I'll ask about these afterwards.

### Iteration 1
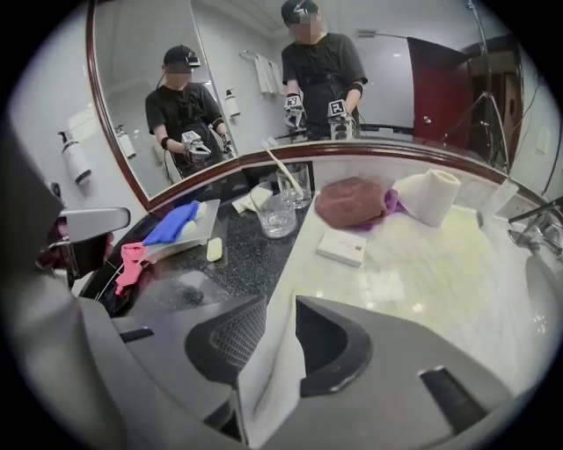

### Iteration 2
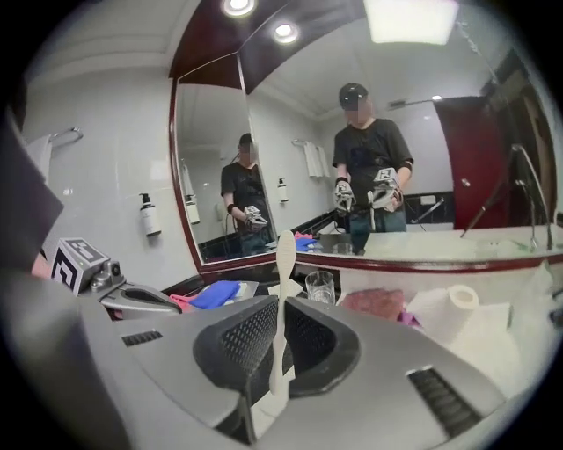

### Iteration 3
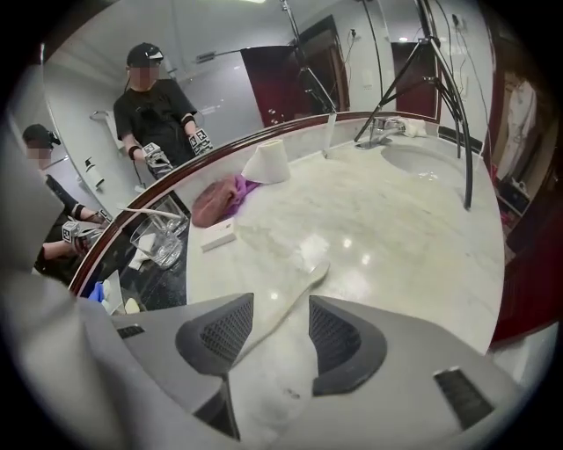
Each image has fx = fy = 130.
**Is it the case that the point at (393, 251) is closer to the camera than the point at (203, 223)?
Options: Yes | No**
Yes

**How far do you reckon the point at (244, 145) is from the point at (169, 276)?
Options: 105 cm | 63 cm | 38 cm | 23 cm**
38 cm

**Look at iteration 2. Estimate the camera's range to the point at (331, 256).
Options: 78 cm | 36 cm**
36 cm

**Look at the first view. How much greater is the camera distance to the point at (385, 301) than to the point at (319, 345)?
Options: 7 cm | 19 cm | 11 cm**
7 cm

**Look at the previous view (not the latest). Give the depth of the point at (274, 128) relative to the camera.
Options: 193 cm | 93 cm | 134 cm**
93 cm

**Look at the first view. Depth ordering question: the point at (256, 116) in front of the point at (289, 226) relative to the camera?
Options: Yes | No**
No

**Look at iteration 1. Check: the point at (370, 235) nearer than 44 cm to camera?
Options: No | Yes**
Yes

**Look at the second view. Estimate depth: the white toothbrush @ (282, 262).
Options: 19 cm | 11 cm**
11 cm

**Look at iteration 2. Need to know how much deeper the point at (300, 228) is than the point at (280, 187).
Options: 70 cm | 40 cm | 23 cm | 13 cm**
23 cm

